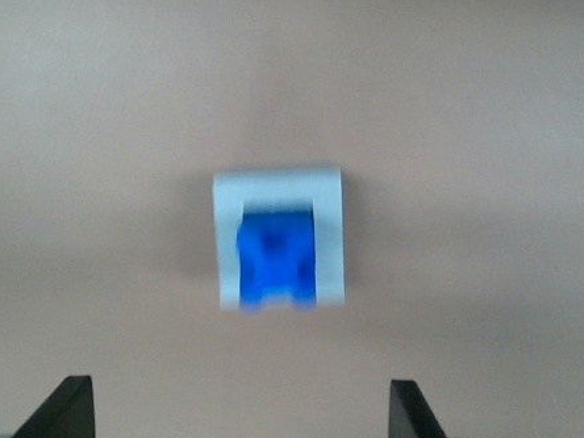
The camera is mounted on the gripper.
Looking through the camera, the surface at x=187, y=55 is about forty-two centimetres away.
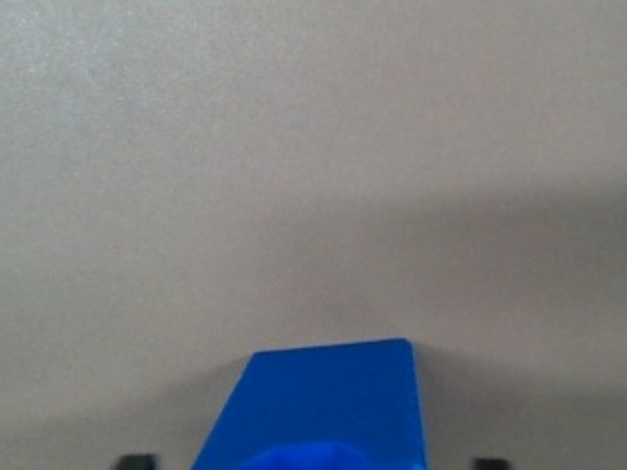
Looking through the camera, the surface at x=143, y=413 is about twenty-two centimetres away.
